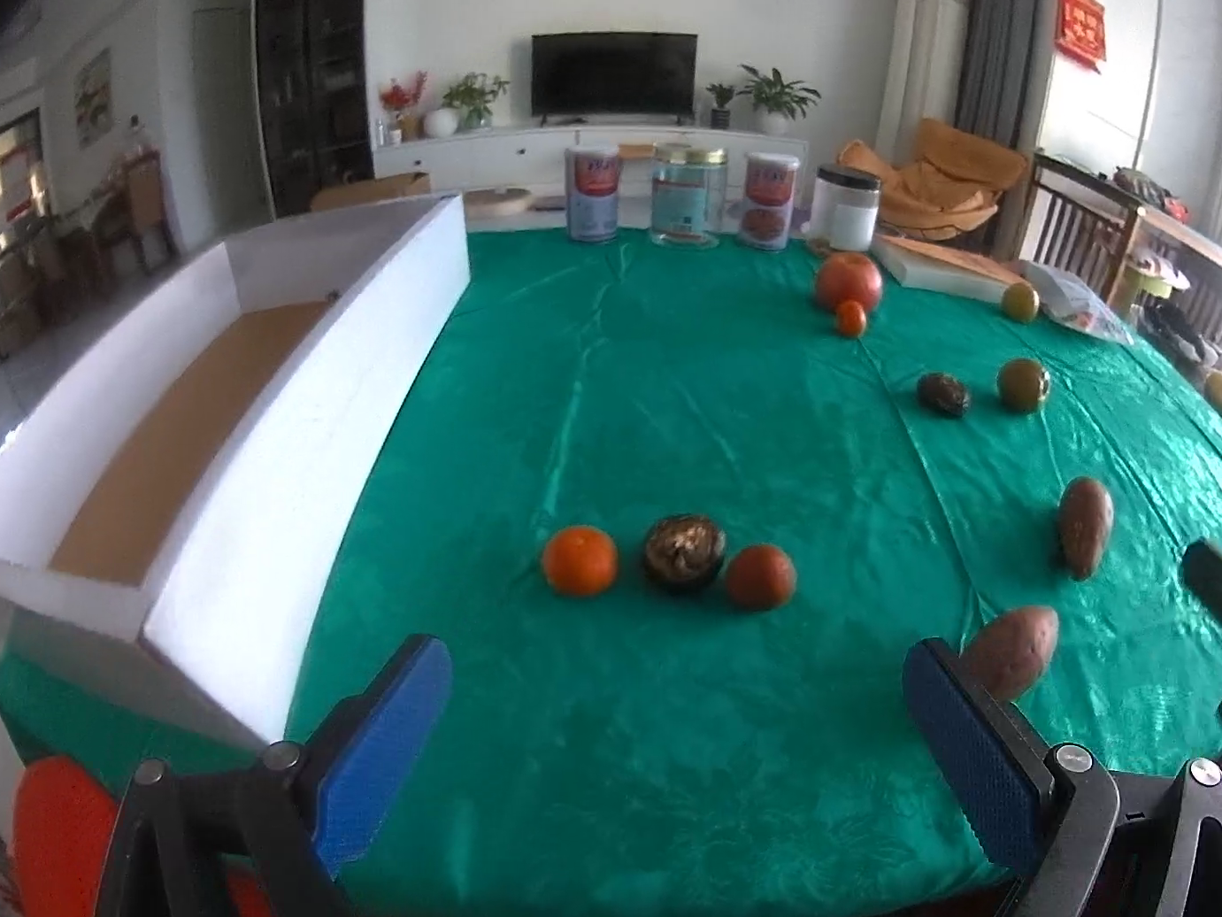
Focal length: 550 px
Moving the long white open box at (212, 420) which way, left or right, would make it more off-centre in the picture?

Left.

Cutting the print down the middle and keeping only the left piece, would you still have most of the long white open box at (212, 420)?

Yes.

